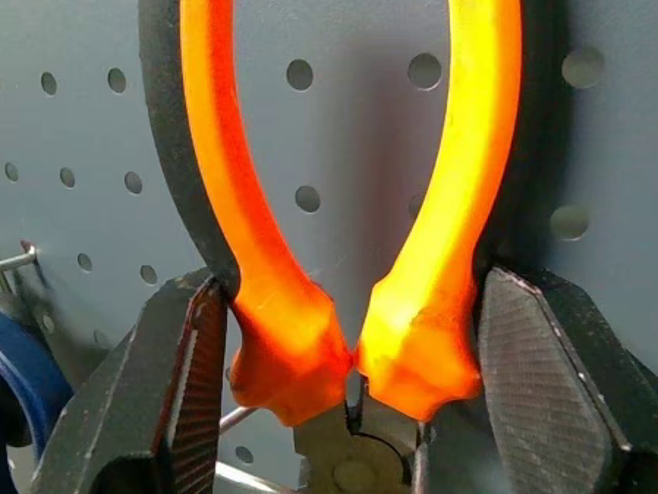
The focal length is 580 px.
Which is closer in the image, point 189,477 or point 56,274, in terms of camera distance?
point 189,477

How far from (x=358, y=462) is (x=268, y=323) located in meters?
0.033

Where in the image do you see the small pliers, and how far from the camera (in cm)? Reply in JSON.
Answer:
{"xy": [283, 315], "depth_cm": 8.7}

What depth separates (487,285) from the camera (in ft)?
0.297

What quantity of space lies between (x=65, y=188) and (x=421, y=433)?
0.108 meters

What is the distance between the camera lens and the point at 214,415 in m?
0.080

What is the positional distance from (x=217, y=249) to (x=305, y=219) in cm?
3.8

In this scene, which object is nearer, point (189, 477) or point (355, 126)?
point (189, 477)

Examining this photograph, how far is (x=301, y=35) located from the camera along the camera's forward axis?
106 millimetres

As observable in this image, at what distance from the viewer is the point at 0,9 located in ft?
0.446

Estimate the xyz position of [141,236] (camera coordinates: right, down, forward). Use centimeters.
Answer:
(-4.6, -0.3, 13.9)

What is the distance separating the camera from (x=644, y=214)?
0.091 metres

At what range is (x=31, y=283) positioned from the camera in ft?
0.548

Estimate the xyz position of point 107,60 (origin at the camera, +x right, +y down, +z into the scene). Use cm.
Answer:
(-5.0, -4.2, 12.6)

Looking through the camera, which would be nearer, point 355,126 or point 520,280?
point 520,280

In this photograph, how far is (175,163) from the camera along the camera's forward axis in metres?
0.078

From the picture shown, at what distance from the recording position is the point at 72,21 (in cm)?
12.7

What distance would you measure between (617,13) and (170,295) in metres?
0.075
